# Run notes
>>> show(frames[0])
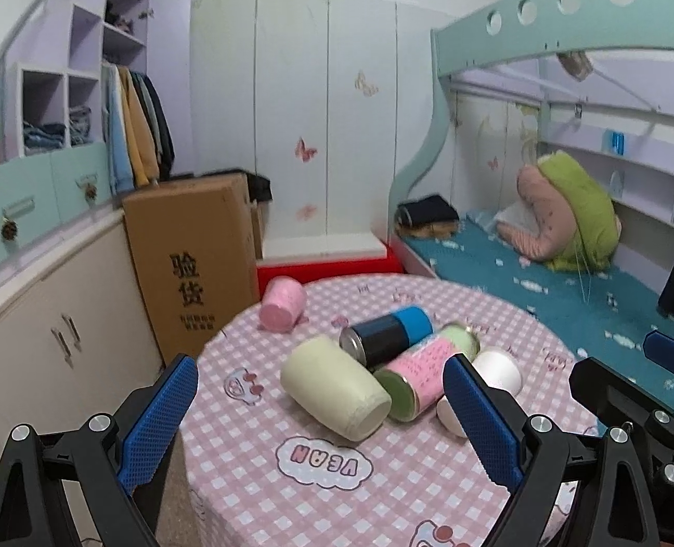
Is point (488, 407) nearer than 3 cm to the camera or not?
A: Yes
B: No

B

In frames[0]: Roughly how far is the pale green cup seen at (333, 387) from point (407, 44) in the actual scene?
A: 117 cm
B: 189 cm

B

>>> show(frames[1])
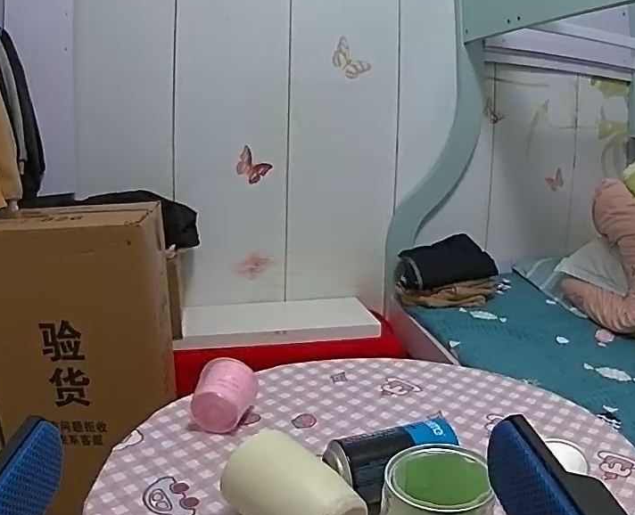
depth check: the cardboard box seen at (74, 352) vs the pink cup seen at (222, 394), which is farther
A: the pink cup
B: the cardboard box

B

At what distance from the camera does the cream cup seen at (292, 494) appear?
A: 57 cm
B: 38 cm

B

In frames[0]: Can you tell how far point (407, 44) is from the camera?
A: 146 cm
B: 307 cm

A

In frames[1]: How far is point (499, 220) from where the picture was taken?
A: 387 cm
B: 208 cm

B

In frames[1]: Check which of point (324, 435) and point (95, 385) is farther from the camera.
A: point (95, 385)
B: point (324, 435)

A

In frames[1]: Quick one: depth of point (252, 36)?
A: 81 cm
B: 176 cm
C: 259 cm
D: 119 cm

B

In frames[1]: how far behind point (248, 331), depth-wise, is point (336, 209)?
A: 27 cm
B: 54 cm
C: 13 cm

A

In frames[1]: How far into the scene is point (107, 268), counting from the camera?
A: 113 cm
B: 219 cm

A

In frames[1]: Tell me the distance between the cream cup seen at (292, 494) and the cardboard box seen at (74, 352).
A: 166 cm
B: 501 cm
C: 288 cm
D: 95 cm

D

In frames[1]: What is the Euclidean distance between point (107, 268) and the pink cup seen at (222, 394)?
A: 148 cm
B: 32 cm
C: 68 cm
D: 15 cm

C

